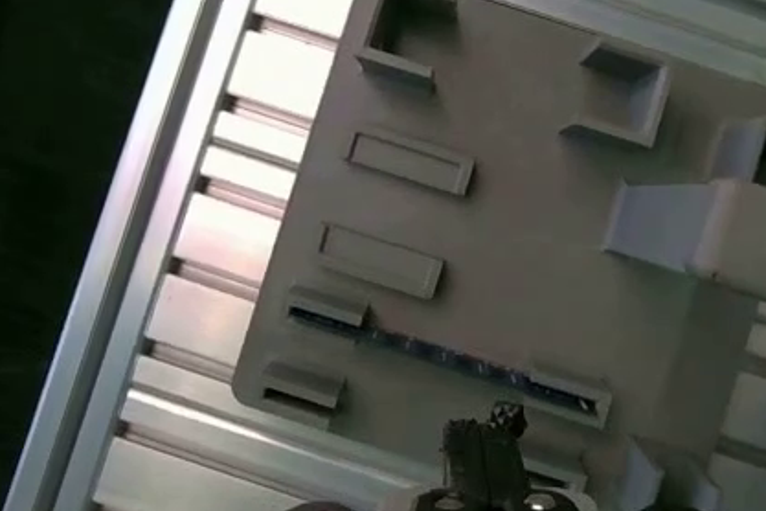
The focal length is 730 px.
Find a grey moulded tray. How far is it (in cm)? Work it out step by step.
Position in the image: (458, 272)
Opposite edges: (298, 178), (749, 323)
Size in pixels = sqrt((749 - 298)^2 + (323 - 178)^2) = 474 px
Physical size: about 21.5 cm
Depth = focal length * physical size / size in pixels = 730 * 21.5 / 474 = 33.1 cm
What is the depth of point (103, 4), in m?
1.154
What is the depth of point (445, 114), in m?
0.331
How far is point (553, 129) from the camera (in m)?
0.330
